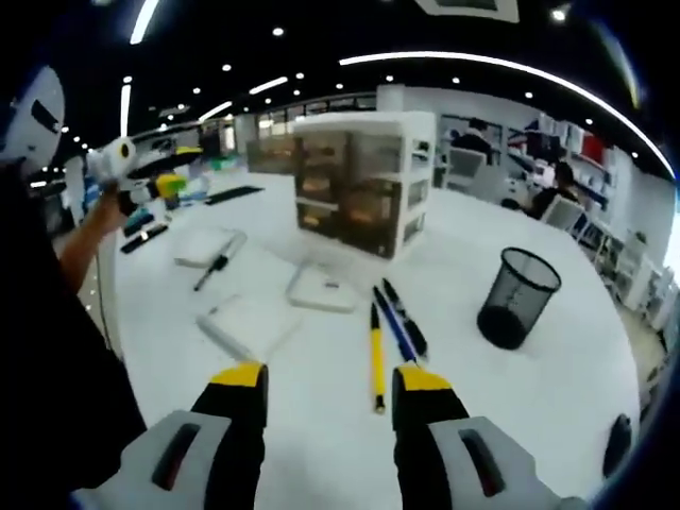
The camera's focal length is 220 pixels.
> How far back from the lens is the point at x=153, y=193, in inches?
9.3 in
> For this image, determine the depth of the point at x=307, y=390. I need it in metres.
0.181 m
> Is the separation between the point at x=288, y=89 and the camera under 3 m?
no
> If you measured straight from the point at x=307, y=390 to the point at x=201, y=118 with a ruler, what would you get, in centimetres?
705.3 cm
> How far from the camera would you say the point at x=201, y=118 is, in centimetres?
452.5 cm
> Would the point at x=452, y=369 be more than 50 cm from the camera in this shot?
no
